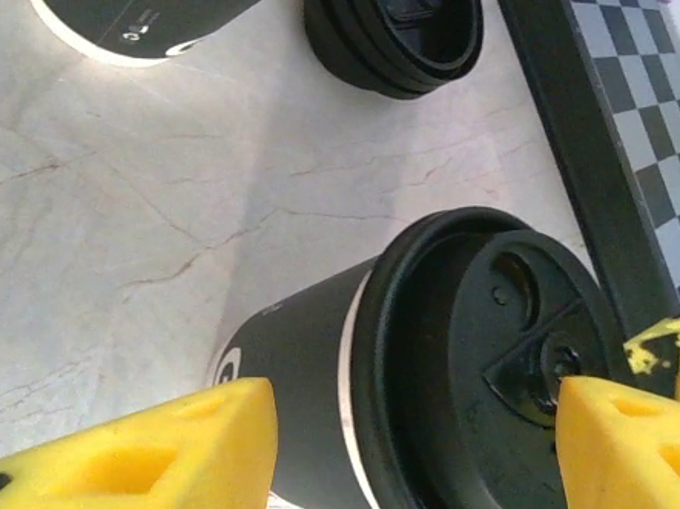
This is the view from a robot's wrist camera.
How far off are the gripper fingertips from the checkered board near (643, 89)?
About 15.7 in.
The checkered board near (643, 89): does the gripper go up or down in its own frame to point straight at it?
Down.
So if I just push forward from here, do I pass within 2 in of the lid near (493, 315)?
Yes.
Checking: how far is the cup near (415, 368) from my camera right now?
About 4.8 in.
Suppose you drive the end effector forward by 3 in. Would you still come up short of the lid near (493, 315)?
No.
